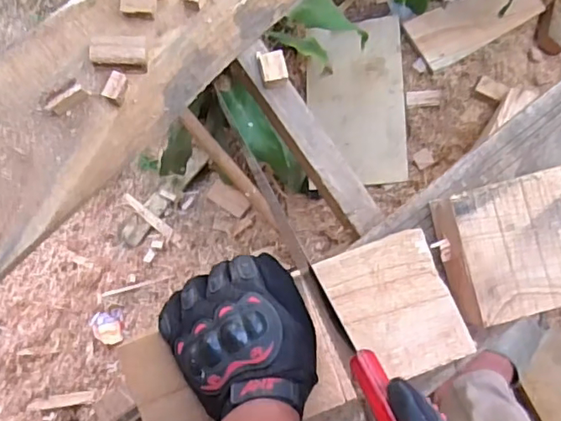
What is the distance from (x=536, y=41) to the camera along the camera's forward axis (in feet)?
4.456

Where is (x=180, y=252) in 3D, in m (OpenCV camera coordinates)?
(-0.246, 0.102, 1.378)

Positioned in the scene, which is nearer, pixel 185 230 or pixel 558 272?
pixel 558 272

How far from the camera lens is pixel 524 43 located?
135.1 cm

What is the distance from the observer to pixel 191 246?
1381 mm

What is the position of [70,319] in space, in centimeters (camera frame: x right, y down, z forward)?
(-49.0, 25.4, 130.1)

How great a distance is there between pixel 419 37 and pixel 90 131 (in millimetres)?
976

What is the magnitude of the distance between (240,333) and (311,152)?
230 millimetres

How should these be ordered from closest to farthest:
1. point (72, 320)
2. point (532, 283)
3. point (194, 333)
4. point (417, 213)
point (194, 333) < point (532, 283) < point (417, 213) < point (72, 320)

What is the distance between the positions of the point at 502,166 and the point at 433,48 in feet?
2.730

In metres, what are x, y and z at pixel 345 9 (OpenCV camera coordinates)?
(0.155, -0.479, 1.347)

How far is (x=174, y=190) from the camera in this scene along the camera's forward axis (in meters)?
1.472

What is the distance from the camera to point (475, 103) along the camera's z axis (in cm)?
127.1

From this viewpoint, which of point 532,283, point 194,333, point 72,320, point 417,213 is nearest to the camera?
point 194,333

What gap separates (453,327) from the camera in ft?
1.615

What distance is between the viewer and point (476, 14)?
133.4 centimetres

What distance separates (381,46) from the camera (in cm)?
132.4

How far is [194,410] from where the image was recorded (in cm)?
47.6

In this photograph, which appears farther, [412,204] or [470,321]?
[412,204]

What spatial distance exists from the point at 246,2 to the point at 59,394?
3.214 ft

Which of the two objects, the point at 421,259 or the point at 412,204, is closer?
the point at 421,259

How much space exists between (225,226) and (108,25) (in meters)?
0.841

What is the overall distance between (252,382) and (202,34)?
1.169ft
